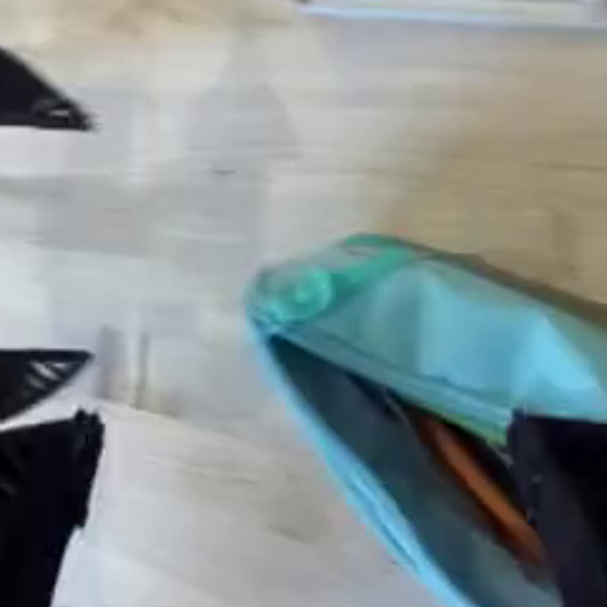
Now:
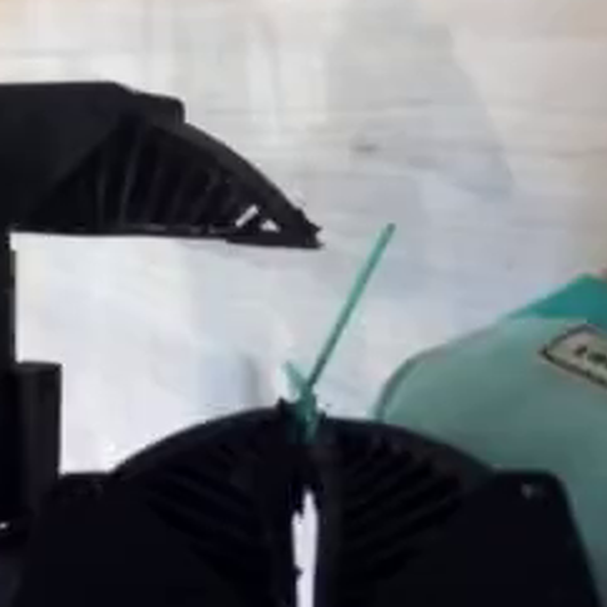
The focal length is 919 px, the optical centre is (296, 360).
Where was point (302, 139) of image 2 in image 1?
[174, 167]
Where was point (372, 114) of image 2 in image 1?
[232, 151]
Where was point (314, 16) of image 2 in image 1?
[196, 90]
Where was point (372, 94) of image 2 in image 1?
[233, 138]
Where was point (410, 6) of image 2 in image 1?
[265, 86]
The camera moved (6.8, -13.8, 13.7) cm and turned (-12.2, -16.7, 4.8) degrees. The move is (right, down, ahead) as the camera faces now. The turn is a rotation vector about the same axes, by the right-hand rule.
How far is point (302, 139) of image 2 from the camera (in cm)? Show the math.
Match in image 1: (174, 167)
Lens distortion: small
Corrected for the turn = (174, 167) rotated by (12.2, 16.7, -4.8) degrees = (420, -51)
Parallax in y = -51 - 139 = -190 px
Pixels from centre = -51 - 360 = -411 px
Depth = (focal length · move down - pixels from centre · move ahead) / parallax = (919 · (-13.8) - (-411) · 13.7) / (-190) = (-12682.2 - (-5630.7)) / (-190) = -7051.5 / (-190) = 37.1 cm
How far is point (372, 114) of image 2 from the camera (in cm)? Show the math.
Match in image 1: (232, 151)
Lens distortion: small
Corrected for the turn = (232, 151) rotated by (12.2, 16.7, -4.8) degrees = (481, -82)
Parallax in y = -82 - 114 = -196 px
Pixels from centre = -82 - 360 = -442 px
Depth = (focal length · move down - pixels from centre · move ahead) / parallax = (919 · (-13.8) - (-442) · 13.7) / (-196) = (-12682.2 - (-6055.4)) / (-196) = -6626.8 / (-196) = 33.8 cm
